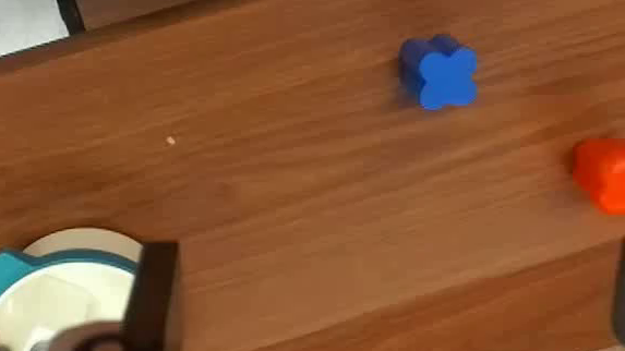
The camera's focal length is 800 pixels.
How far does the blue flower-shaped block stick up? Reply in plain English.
Its top is 1.9 inches up.
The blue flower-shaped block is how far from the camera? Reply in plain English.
It's 18.9 inches away.
